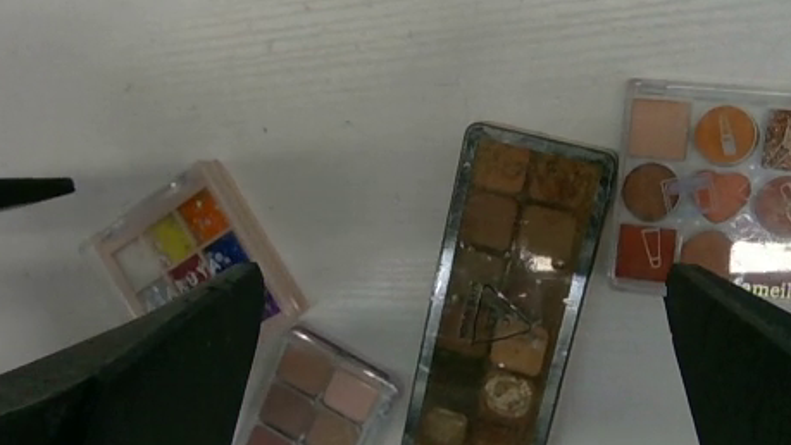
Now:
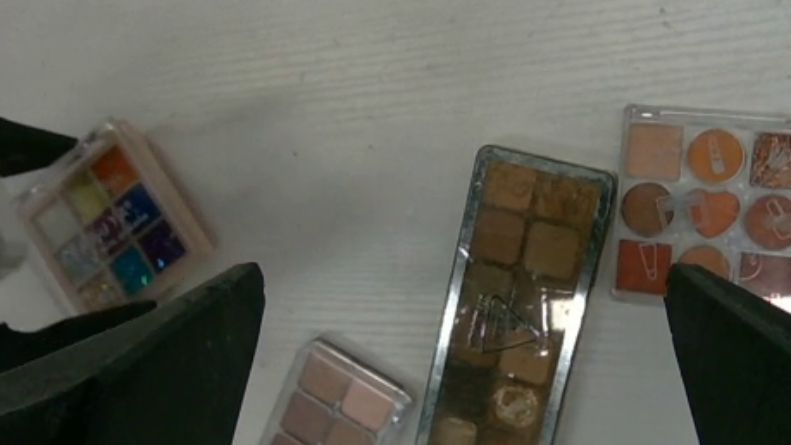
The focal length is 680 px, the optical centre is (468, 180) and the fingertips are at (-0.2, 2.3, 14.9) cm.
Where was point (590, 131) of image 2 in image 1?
[589, 107]
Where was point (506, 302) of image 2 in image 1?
[497, 291]
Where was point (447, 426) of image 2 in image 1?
[436, 418]
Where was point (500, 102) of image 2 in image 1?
[491, 74]
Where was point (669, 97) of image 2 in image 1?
[676, 69]
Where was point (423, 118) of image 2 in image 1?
[405, 91]
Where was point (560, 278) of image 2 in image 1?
[556, 265]
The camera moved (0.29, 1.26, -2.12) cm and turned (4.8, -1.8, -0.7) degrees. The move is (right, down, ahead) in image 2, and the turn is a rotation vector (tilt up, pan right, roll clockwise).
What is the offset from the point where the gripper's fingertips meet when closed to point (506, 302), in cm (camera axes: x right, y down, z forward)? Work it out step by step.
Match in image 1: (497, 291)
Lens distortion: small
Corrected for the turn = (497, 291) rotated by (-4.8, 1.8, 0.7) degrees = (517, 351)
Disparity in y = 351 - 302 = 49 px
Pixels from centre = 351 - 180 = 171 px
Depth = (focal length · move down - pixels from centre · move ahead) / disparity = (680 · 1.26 - 171 · (-2.12)) / 49 = (856.8 - (-362.52)) / 49 = 1219.32 / 49 = 24.9 cm
Right of the camera = (x - centre x) · depth / focal length = (506 - 468) · 24.9 / 680 = 1.4 cm
Down from the camera = (y - centre y) · depth / focal length = (302 - 180) · 24.9 / 680 = 4.5 cm
From the fingertips = (right, down, depth) - fingertips = (1.4, 4.5, 24.9) - (-0.2, 2.3, 14.9) = (1.6, 2.2, 10.0) cm
Between the fingers? no
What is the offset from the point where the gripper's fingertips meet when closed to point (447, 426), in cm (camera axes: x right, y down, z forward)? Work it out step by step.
Match in image 1: (436, 418)
Lens distortion: small
Corrected for the turn = (436, 418) rotated by (-4.8, 1.8, 0.7) degrees = (453, 483)
Disparity in y = 483 - 426 = 57 px
Pixels from centre = 483 - 180 = 303 px
Depth = (focal length · move down - pixels from centre · move ahead) / disparity = (680 · 1.26 - 303 · (-2.12)) / 57 = (856.8 - (-642.36)) / 57 = 1499.16 / 57 = 26.3 cm
Right of the camera = (x - centre x) · depth / focal length = (447 - 468) · 26.3 / 680 = -0.8 cm
Down from the camera = (y - centre y) · depth / focal length = (426 - 180) · 26.3 / 680 = 9.5 cm
From the fingertips = (right, down, depth) - fingertips = (-0.8, 9.5, 26.3) - (-0.2, 2.3, 14.9) = (-0.6, 7.2, 11.4) cm
Between the fingers? no
